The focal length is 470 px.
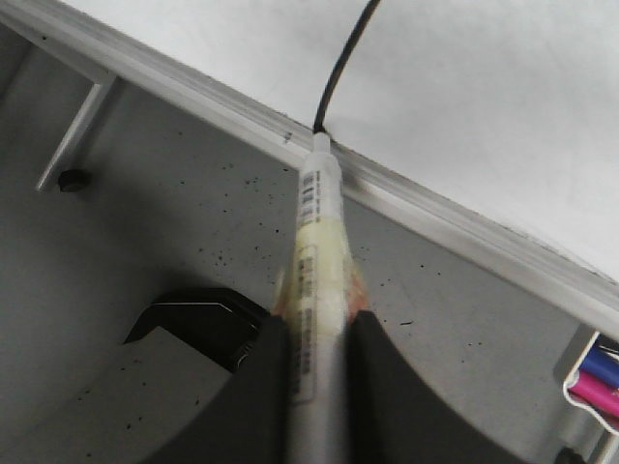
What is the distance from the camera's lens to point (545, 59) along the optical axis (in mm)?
129

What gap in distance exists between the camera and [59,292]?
1.123 metres

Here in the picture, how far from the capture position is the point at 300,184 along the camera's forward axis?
0.153m

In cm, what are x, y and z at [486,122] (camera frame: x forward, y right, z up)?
(14.8, 5.4, 3.1)

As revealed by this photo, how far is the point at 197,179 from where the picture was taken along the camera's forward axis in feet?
3.593

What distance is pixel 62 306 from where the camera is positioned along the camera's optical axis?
111.8 cm

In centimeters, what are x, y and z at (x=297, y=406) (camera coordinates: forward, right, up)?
(9.4, -0.3, -3.7)

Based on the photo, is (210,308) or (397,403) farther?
(210,308)

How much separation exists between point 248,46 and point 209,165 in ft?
3.106

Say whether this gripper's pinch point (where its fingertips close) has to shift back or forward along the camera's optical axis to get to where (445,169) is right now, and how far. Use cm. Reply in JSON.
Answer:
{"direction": "forward", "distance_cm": 5.0}

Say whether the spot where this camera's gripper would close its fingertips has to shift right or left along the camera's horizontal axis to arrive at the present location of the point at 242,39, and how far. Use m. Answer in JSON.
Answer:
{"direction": "left", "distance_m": 0.026}

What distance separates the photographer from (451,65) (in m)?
0.142

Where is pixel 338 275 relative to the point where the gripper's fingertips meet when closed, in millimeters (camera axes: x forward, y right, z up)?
(2, 6, 18)

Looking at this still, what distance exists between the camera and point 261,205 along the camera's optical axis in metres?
1.066

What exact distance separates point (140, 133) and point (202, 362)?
57.5 centimetres

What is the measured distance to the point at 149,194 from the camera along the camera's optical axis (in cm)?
111.1

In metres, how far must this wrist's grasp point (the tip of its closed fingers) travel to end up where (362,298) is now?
0.019

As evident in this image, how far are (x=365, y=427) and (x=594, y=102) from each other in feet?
0.348

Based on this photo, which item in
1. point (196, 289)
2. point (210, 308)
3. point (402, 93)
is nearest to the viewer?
point (402, 93)

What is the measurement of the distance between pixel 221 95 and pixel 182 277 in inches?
37.00

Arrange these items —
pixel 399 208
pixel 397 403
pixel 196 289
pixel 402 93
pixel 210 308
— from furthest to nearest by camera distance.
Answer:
pixel 196 289 → pixel 210 308 → pixel 399 208 → pixel 402 93 → pixel 397 403

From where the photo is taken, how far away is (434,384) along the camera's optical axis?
38.74 inches

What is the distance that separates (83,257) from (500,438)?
3.256 feet

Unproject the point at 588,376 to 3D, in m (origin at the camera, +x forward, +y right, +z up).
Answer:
(0.307, 0.177, -0.100)

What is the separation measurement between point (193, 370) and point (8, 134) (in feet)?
2.665

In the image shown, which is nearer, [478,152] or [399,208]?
[478,152]

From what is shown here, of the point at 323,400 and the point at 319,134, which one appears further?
the point at 319,134
